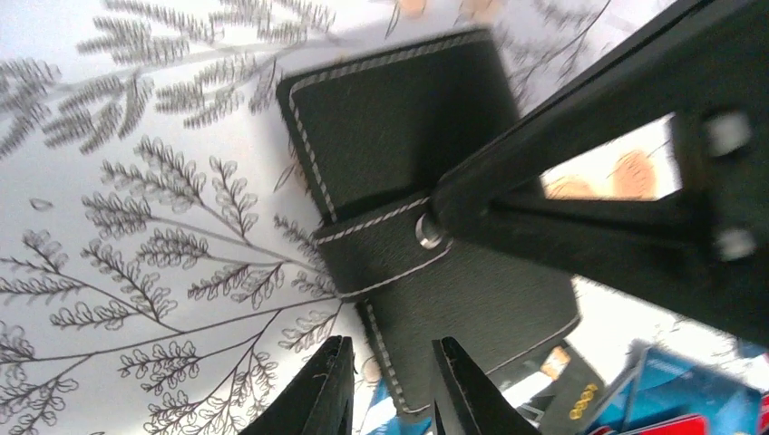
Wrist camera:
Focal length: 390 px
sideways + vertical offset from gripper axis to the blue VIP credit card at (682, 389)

Right by 12.8 centimeters and down by 7.0 centimeters

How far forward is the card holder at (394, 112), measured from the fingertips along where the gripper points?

4.3 centimeters

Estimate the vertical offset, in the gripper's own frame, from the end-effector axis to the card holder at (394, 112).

Up by 5.1 centimeters

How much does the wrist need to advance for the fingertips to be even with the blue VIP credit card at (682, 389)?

5.3 centimeters

